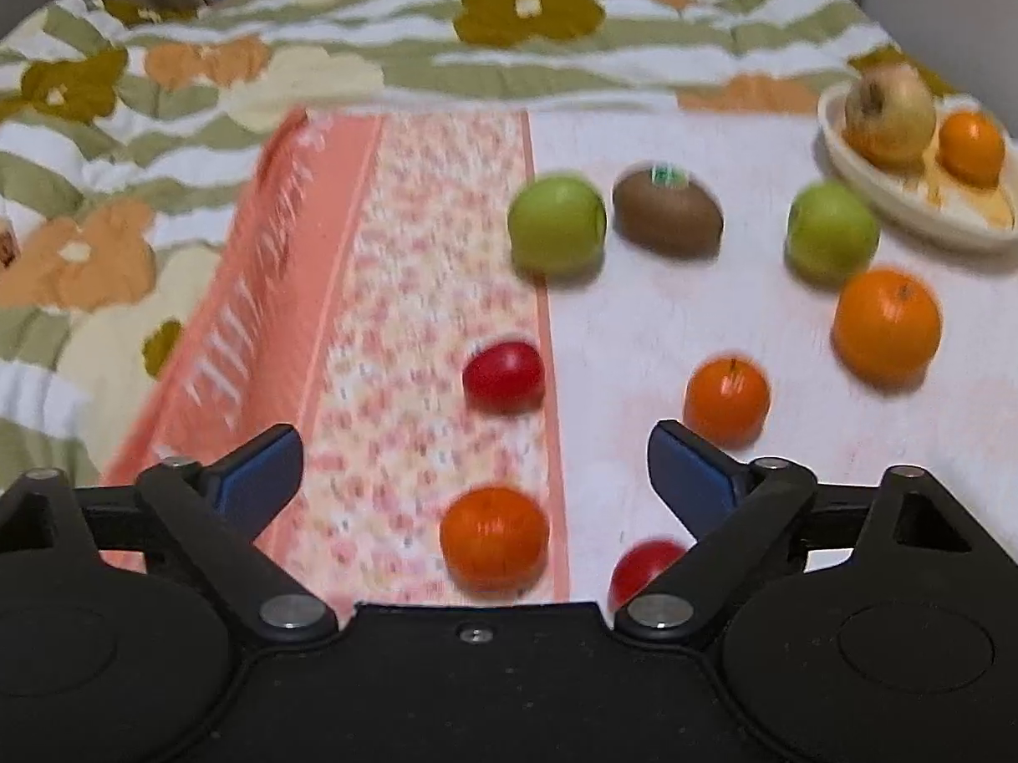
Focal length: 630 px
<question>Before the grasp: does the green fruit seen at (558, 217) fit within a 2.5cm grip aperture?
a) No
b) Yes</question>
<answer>a) No</answer>
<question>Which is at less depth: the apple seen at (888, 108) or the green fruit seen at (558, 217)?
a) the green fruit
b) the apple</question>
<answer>a) the green fruit</answer>
